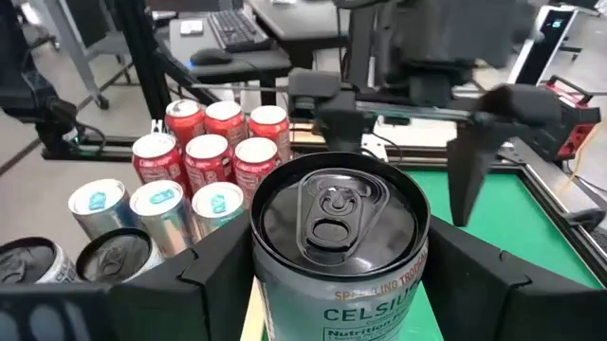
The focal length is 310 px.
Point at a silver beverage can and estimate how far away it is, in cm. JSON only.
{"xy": [218, 200], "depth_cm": 31.6}
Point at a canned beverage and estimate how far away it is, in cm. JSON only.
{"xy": [98, 203], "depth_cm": 30.7}
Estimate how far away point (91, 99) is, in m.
2.526
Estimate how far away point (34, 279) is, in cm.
22.1
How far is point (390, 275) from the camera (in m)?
0.075
